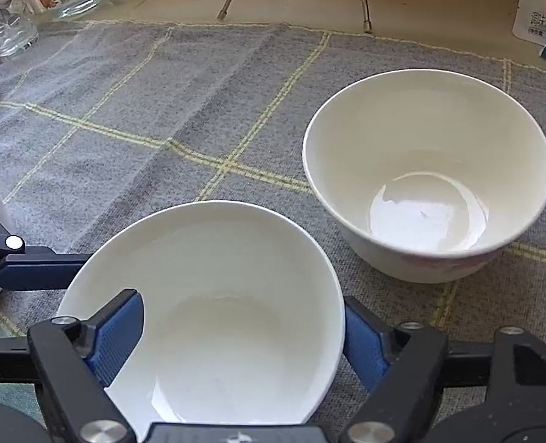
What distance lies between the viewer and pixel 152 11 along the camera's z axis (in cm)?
45.5

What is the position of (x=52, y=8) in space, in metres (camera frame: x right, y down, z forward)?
(-0.284, -0.276, 0.492)

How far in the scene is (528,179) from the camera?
174mm

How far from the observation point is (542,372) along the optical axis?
0.248 feet

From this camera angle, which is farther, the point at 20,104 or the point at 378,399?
the point at 20,104

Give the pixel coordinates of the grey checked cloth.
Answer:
[144, 120]

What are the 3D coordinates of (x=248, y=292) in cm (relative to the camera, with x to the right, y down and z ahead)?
(-0.9, 2.6, 16.4)

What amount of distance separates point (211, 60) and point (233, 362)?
271 millimetres

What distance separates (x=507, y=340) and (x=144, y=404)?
4.68 inches

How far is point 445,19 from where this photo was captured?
1.112ft

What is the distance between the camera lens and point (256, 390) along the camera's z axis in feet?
0.474

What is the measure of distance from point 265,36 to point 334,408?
0.963 ft

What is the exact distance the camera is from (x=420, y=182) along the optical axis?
224 mm

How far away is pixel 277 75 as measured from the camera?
324 millimetres

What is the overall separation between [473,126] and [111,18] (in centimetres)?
43.6

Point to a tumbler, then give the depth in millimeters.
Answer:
(0,16), 425 millimeters

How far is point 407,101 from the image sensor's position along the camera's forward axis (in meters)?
0.219

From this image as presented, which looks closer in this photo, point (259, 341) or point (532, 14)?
point (259, 341)
